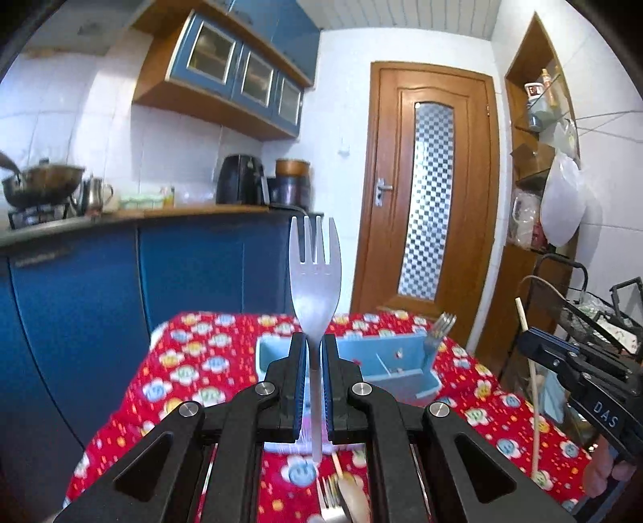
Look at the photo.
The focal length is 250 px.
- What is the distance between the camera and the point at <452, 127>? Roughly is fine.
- 1.2 m
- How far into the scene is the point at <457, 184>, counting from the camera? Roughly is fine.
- 1.3 m
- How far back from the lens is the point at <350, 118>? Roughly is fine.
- 1.4 m
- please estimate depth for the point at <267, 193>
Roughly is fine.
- 1.2 m
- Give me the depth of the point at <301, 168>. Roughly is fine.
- 1.4 m
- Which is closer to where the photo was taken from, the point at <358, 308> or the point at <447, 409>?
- The point at <447, 409>
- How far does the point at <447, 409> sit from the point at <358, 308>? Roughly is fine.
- 1.6 m
